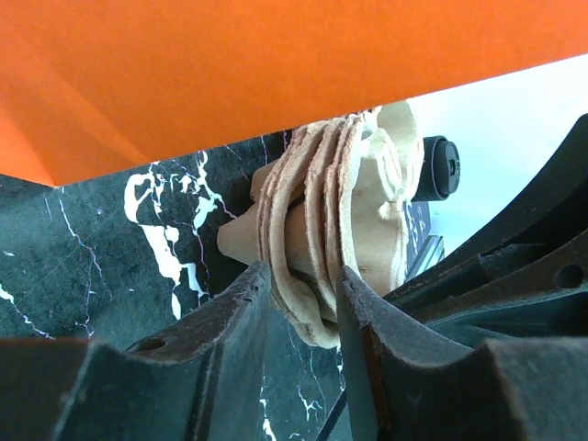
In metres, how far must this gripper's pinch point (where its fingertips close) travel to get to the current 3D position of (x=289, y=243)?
0.02

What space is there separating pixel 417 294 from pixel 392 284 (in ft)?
0.20

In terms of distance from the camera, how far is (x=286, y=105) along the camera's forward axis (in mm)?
73

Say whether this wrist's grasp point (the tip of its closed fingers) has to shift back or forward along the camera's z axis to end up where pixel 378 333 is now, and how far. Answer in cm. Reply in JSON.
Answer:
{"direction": "back", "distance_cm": 6.8}

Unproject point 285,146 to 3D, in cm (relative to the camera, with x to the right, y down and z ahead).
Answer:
(-0.5, -5.0, 26.8)

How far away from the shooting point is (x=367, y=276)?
23.2 centimetres

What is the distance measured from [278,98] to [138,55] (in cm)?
2.8

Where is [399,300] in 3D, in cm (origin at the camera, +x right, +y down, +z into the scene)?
(4.7, 3.6, 17.4)

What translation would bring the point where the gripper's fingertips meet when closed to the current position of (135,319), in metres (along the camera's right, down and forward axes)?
(-0.067, 0.021, 0.013)

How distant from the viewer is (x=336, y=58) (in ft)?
0.20

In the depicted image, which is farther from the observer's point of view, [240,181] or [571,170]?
[240,181]

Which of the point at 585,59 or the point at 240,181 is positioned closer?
the point at 240,181

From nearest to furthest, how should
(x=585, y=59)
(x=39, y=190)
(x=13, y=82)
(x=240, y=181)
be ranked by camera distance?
1. (x=13, y=82)
2. (x=39, y=190)
3. (x=240, y=181)
4. (x=585, y=59)

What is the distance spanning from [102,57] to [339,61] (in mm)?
47

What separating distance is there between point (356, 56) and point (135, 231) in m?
0.13

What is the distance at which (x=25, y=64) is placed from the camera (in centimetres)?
8.6

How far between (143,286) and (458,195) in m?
0.61

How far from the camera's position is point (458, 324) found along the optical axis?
15.5 cm

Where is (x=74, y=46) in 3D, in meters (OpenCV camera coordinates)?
(-0.042, -0.034, 0.078)

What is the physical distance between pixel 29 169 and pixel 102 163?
3.2cm

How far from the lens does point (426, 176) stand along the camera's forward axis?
0.52 m

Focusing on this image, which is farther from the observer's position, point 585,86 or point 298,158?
point 585,86

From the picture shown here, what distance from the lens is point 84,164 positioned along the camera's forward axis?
0.377ft

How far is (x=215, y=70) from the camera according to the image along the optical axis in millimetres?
72

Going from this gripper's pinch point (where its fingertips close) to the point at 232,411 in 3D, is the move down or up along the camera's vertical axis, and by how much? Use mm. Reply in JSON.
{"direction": "down", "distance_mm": 20}

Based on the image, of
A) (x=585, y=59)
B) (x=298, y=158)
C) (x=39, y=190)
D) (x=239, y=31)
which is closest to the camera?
(x=239, y=31)

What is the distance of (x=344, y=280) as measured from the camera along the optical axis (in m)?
0.12
